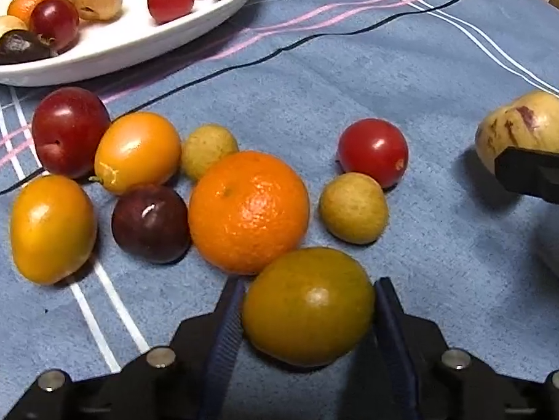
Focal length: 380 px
The width of the greenish-orange citrus at column 307, row 306 is 3.8 centimetres.
The scene depth at the greenish-orange citrus at column 307, row 306 is 10.1 centimetres.
The orange at column 249, row 210 lies at a distance from the greenish-orange citrus at column 307, row 306 of about 3.8 centimetres.
